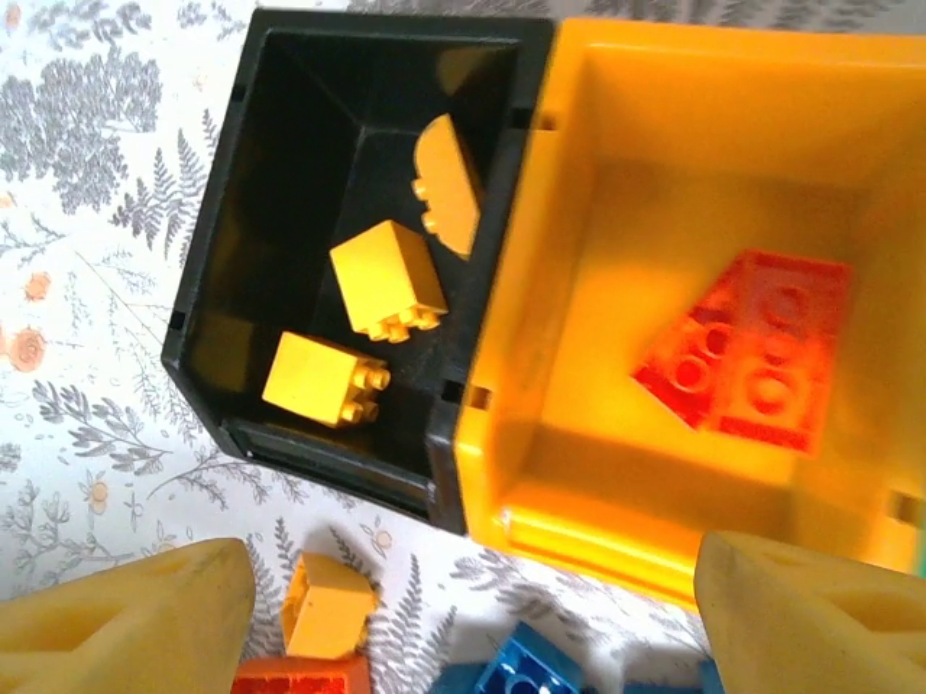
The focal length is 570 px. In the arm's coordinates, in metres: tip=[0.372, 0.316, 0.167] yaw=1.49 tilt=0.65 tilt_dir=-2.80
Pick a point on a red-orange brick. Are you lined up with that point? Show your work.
Red-orange brick: at (754, 347)
Spot straight below the gripper: (578, 482)
Gap right in the picture ~ 0.064 m
Gap up in the picture ~ 0.047 m
Picture right, in the arm's axes = (cos(yaw), sin(yaw)) = (cos(1.49), sin(1.49)) = (0.081, 0.997)
Picture up, in the arm's axes = (-sin(yaw), cos(yaw)) = (-0.997, 0.081)
Move = gap right * picture right + gap up * picture up = 0.064 * (0.081, 0.997) + 0.047 * (-0.997, 0.081) = (-0.042, 0.068) m
Target = tip + move = (0.372, 0.316) + (-0.042, 0.068) = (0.330, 0.384) m
Distance to move = sqrt((-0.042)**2 + 0.068**2) = 0.080 m
Lined up (within 0.02 m)? 0.080 >= 0.02, so no
